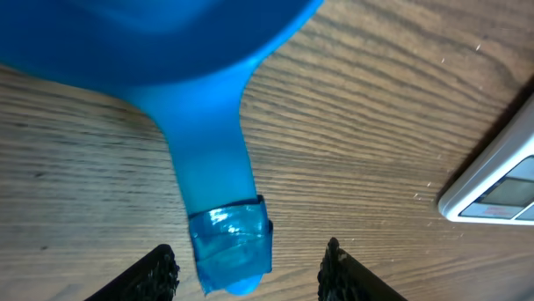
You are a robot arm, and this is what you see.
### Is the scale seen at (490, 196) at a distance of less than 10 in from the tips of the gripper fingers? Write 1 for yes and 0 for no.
1

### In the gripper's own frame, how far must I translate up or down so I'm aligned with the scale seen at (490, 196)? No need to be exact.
0.03 m down

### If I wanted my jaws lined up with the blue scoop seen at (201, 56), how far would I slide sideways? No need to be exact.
0.01 m left

